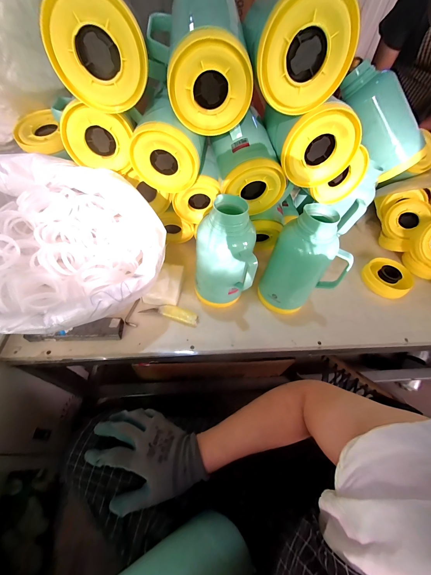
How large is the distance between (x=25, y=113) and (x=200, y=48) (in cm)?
45.4

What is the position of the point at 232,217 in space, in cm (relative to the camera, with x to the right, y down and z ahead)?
(3.3, -13.3, 42.7)

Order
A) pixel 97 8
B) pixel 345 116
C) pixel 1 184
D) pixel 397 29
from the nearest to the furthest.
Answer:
pixel 97 8
pixel 345 116
pixel 1 184
pixel 397 29

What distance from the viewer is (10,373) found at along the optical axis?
1.733ft

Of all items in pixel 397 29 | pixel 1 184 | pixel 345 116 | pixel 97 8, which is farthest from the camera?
pixel 397 29

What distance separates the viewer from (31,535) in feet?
2.44

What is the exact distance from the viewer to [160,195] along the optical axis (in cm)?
58.1

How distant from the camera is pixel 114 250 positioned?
472 mm

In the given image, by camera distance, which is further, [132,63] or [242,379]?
[242,379]

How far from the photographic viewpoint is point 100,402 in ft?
2.85

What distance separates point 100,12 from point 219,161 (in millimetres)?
267

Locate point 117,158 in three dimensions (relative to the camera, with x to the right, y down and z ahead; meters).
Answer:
(-0.207, -0.271, 0.474)

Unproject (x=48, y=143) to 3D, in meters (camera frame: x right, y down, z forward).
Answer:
(-0.369, -0.317, 0.496)

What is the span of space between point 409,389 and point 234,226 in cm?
128.0

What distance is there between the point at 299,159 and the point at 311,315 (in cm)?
39.5

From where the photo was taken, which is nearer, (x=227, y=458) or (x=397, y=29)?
(x=227, y=458)

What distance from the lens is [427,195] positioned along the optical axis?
2.424 ft

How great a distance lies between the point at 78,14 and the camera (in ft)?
0.95

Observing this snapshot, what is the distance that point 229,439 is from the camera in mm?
364

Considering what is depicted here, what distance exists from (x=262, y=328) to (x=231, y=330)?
0.267ft

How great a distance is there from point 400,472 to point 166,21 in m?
0.70

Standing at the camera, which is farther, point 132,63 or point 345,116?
point 345,116

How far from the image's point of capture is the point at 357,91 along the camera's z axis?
55.8 centimetres
